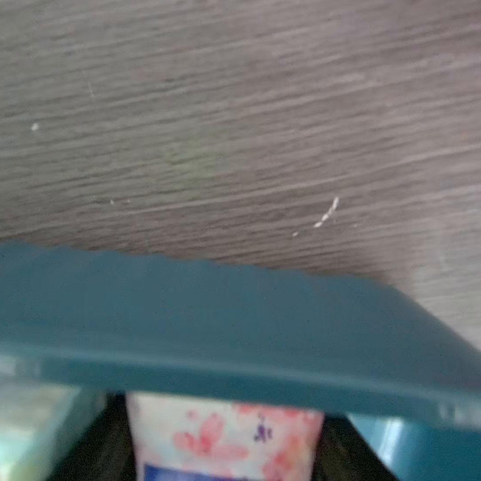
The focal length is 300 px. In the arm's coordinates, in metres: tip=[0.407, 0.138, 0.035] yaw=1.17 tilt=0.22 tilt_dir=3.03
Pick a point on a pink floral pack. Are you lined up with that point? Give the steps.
Pink floral pack: at (222, 432)
Where the gripper would land: (237, 343)
Gap right in the picture ~ 0.000 m
Gap up in the picture ~ 0.017 m (measured parallel to the ground, though from here the point appears below the landing spot)
Picture right, in the arm's axes = (cos(yaw), sin(yaw)) = (cos(1.17), sin(1.17)) = (0.390, 0.921)
Picture up, in the arm's axes = (-sin(yaw), cos(yaw)) = (-0.921, 0.390)
Move = gap right * picture right + gap up * picture up = 0.000 * (0.390, 0.921) + 0.017 * (-0.921, 0.390) = (-0.016, 0.007) m
Target = tip + move = (0.407, 0.138) + (-0.016, 0.007) = (0.391, 0.145) m
Distance to move = sqrt((-0.016)**2 + 0.007**2) = 0.017 m
Lined up (within 0.02 m)? 0.017 < 0.02, so yes
